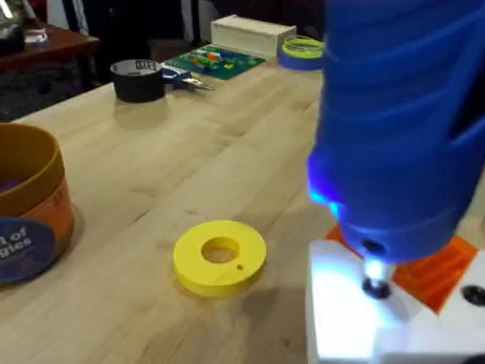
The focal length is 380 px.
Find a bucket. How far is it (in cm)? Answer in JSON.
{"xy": [17, 218], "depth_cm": 30.0}
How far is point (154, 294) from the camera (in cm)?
34.2
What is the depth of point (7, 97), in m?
2.639
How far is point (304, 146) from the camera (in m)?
0.582
